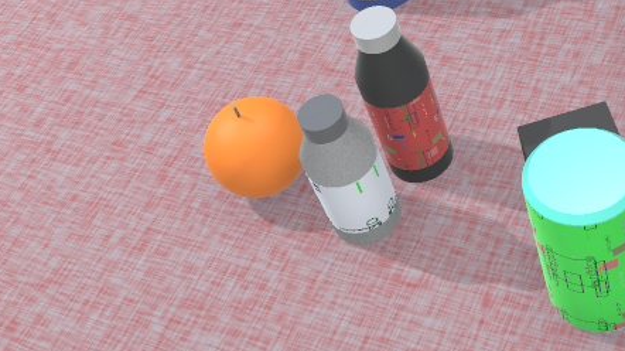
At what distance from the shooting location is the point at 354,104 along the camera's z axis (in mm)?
792

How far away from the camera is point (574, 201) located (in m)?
0.527

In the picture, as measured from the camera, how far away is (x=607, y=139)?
0.545 meters

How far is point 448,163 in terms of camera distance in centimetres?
72.4

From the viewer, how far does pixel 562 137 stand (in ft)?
1.822

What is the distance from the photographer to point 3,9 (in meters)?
1.012

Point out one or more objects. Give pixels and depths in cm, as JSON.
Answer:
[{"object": "can", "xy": [591, 227], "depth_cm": 52.2}, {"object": "bottle", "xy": [347, 171], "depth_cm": 64.7}]

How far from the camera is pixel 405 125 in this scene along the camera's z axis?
677mm

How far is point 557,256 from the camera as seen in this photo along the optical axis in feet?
1.829
